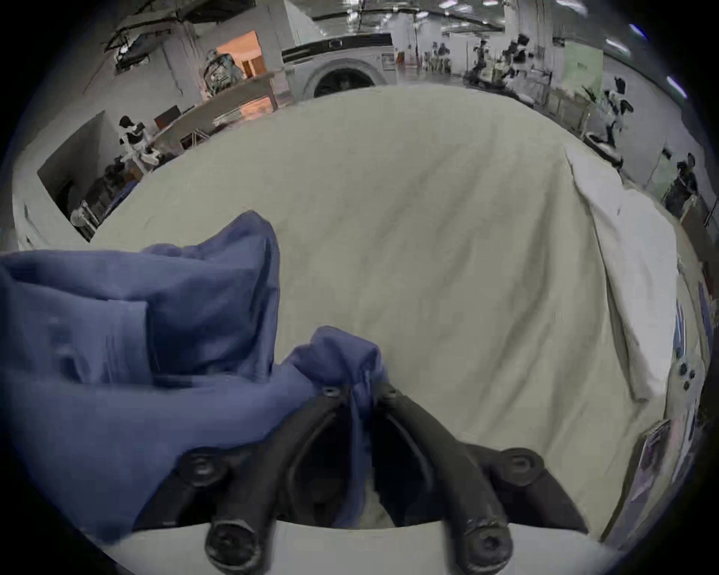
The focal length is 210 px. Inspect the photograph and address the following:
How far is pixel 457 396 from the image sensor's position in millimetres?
88

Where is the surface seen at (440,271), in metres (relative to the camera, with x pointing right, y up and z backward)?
(0.048, 0.009, -0.121)

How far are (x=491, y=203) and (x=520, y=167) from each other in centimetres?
9.7

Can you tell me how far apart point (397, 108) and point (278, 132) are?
216 millimetres

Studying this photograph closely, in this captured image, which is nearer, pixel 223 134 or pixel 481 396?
pixel 481 396

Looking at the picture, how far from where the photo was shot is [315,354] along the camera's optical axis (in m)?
0.09

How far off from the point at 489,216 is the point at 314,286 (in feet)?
0.45

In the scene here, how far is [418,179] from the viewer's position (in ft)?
0.54

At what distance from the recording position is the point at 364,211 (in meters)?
0.15

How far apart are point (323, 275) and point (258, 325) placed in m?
0.05

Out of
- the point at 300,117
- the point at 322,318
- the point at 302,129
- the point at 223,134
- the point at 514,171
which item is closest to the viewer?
the point at 322,318

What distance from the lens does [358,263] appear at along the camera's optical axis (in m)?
0.13

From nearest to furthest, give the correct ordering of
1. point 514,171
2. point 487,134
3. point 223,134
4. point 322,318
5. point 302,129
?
1. point 322,318
2. point 514,171
3. point 487,134
4. point 302,129
5. point 223,134

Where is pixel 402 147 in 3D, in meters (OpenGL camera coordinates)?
(0.047, 0.153, -0.198)

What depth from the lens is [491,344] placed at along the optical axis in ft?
0.32

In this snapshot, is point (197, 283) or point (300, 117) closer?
point (197, 283)

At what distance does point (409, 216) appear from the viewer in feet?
0.48

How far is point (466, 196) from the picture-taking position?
14.8 cm

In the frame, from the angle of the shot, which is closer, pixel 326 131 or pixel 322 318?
pixel 322 318

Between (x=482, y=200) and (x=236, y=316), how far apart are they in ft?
0.62

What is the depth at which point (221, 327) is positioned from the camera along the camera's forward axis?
99mm

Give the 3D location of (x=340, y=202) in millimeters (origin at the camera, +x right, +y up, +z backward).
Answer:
(-15, 69, -164)
